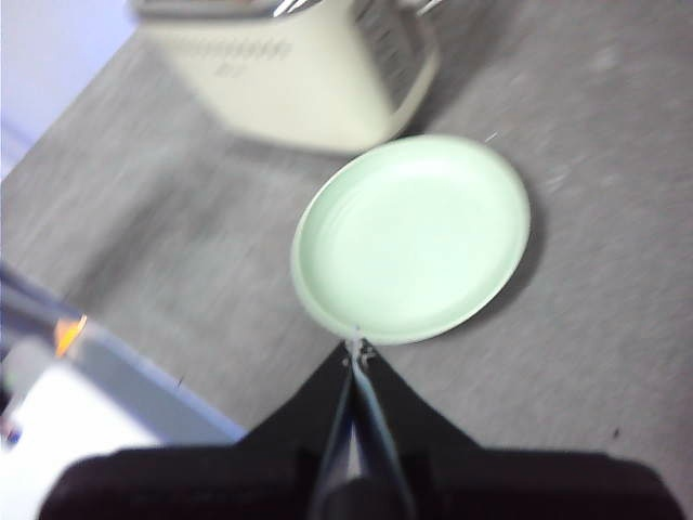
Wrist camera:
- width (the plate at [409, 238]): 19.9 cm
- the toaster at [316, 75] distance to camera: 39.6 cm
